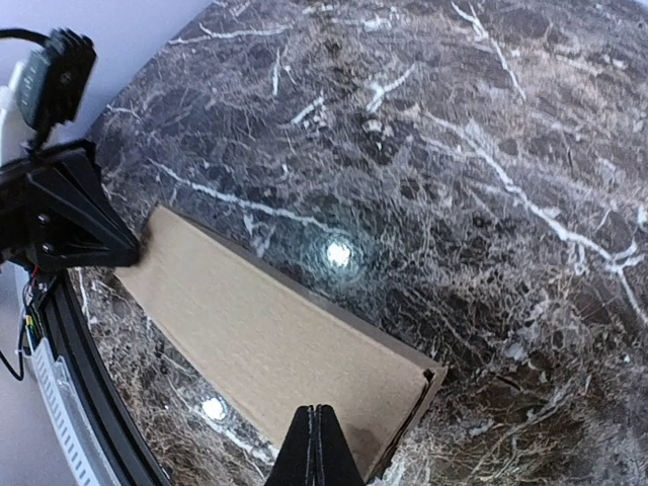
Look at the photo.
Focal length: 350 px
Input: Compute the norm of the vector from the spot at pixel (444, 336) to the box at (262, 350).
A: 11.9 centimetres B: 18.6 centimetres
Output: A
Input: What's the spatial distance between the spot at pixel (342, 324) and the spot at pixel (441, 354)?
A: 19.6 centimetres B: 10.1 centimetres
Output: B
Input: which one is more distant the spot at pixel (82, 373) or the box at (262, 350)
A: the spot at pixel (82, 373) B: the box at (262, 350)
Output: A
